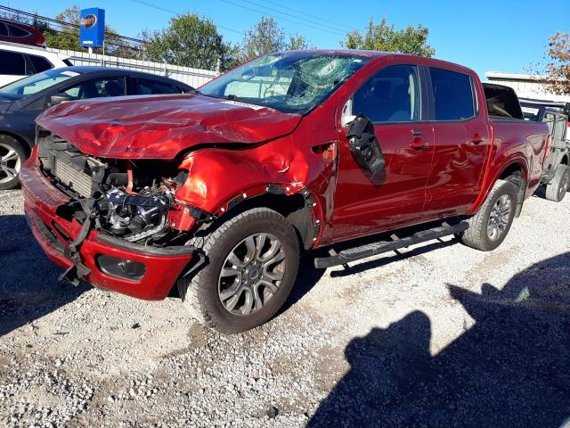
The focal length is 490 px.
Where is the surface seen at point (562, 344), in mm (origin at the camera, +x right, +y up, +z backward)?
(2100, -988, -3695)

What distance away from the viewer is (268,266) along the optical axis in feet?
11.0

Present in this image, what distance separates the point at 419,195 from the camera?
4.32 m

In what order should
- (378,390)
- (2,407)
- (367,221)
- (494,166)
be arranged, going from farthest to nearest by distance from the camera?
(494,166) → (367,221) → (378,390) → (2,407)

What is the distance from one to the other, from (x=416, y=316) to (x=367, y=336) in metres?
0.58

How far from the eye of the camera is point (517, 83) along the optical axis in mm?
23062

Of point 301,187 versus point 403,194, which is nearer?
point 301,187

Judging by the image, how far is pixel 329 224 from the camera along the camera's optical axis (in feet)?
12.0

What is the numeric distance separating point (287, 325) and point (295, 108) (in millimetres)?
1589

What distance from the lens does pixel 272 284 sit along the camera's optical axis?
341 centimetres

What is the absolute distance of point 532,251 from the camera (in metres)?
5.91

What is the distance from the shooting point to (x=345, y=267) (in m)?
4.39

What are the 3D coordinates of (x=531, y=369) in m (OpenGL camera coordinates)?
(1.68, -1.06, -3.33)

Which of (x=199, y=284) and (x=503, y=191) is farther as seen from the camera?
(x=503, y=191)

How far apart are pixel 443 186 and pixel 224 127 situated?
7.88ft

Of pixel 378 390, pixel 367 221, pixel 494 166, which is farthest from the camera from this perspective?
pixel 494 166

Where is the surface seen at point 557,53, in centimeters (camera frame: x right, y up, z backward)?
(1244, 731, -2231)

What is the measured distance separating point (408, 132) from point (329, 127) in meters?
0.89

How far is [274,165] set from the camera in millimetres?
3164

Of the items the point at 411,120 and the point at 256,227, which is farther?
the point at 411,120

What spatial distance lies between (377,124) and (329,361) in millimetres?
1830

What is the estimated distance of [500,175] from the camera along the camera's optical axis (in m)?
5.32

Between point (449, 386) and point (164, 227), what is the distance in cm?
200
